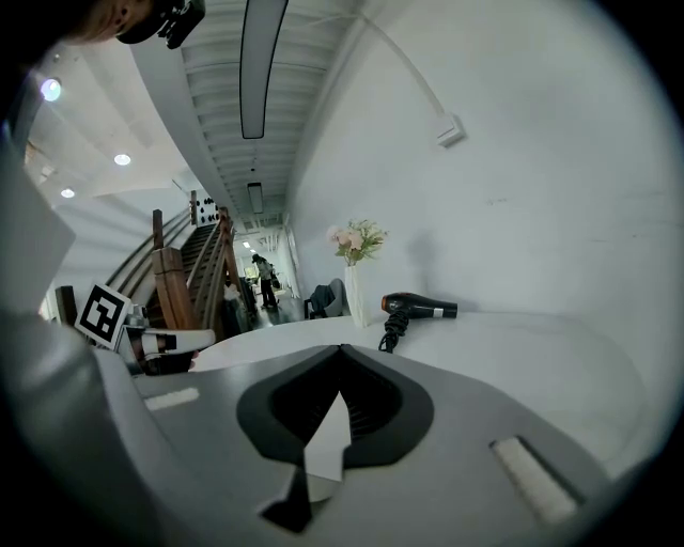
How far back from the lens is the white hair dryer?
no white hair dryer visible
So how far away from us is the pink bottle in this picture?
not in the image
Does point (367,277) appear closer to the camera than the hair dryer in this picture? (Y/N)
N
